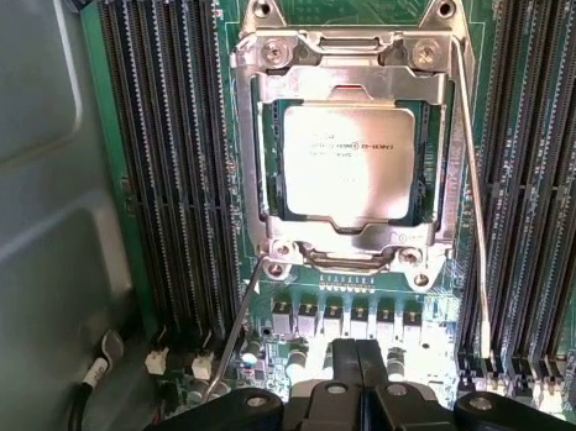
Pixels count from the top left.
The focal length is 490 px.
The surface at <21, 152> is how far from the camera? No need to be exact.

15 cm.

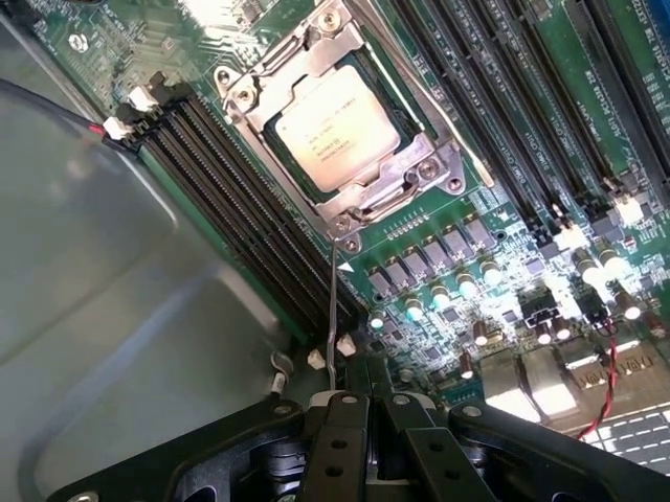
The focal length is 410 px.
The surface at <439, 220> is how far from the camera? No need to be exact.

19 cm.

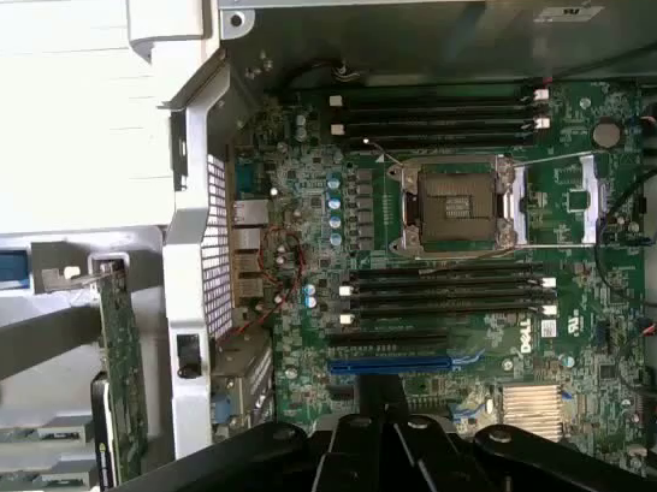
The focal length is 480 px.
The surface at <569, 142> is how far from the camera? No need to be exact.

36 cm.

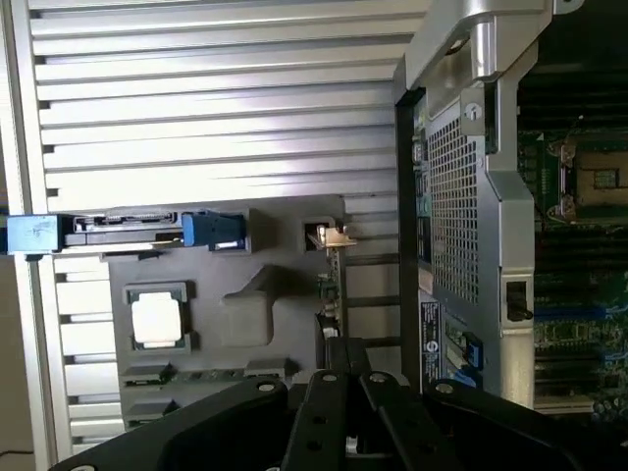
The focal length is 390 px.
The surface at <143, 440> is how far from the camera? No need to be exact.

8 cm.

